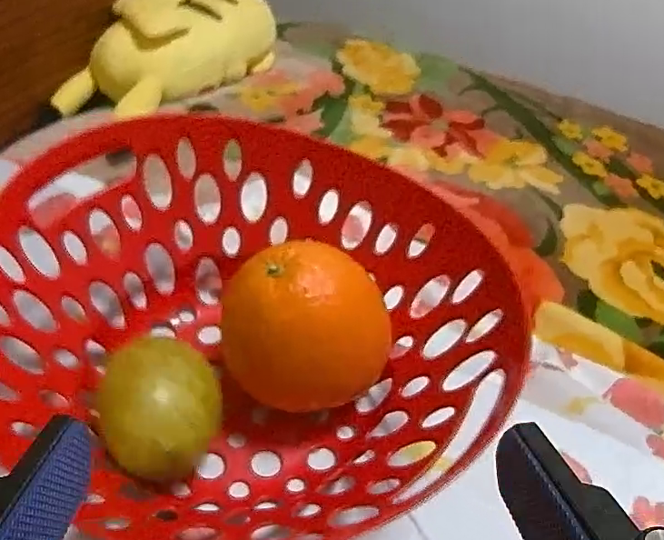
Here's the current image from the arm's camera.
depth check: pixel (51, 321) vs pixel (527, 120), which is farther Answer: pixel (527, 120)
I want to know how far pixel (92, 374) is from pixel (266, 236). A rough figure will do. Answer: 5 inches
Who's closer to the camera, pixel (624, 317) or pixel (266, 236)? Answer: pixel (266, 236)
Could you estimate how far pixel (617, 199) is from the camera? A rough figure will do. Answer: 37 inches
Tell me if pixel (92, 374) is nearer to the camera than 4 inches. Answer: no
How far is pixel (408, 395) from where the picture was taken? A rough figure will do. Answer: 10 inches
